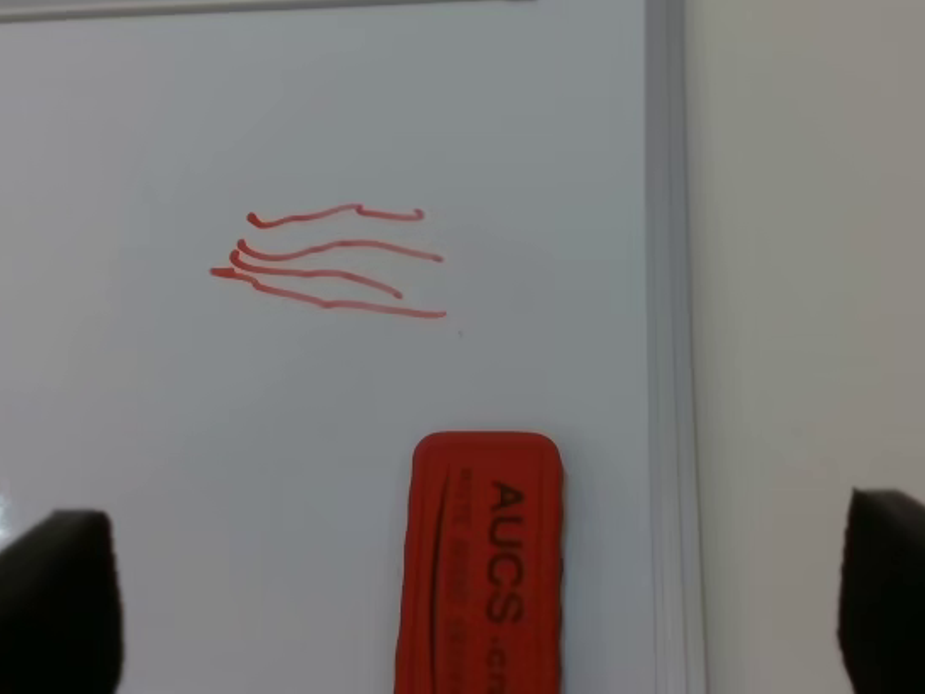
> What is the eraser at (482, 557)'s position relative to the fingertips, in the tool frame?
Go 2 cm to the right, 16 cm down and 21 cm forward.
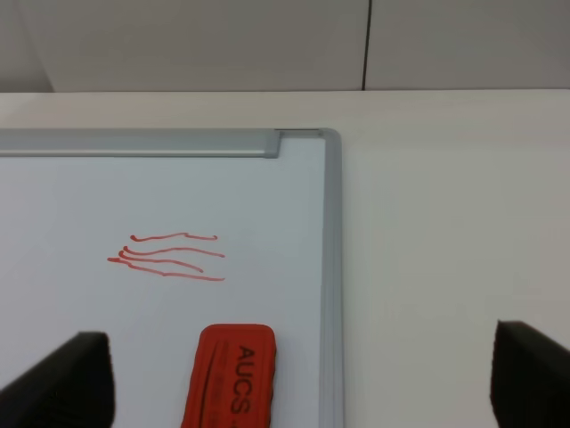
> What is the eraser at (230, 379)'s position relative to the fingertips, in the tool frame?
Go 4 cm to the left, 18 cm down and 21 cm forward.
